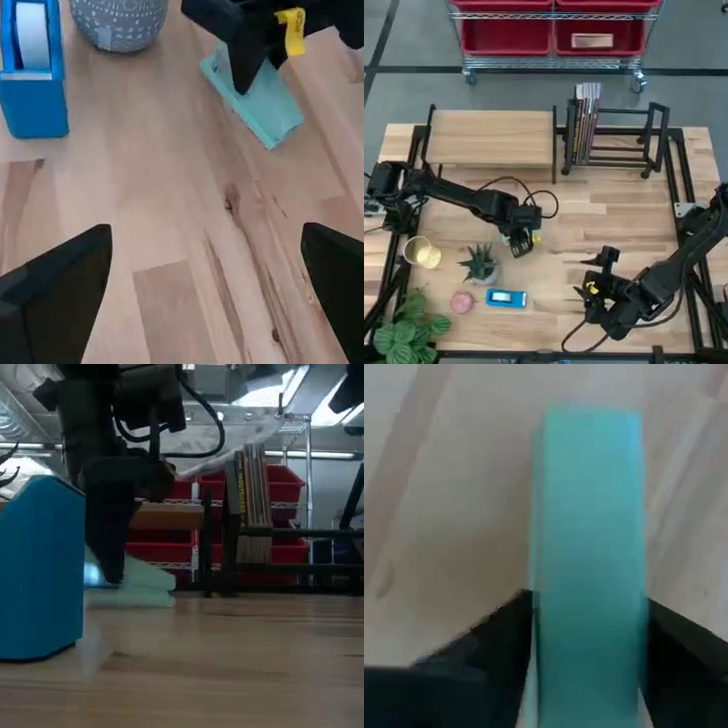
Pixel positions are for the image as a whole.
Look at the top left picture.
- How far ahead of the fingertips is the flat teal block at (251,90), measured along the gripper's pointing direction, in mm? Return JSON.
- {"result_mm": 240}
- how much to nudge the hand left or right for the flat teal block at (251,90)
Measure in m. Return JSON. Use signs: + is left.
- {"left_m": -0.057}
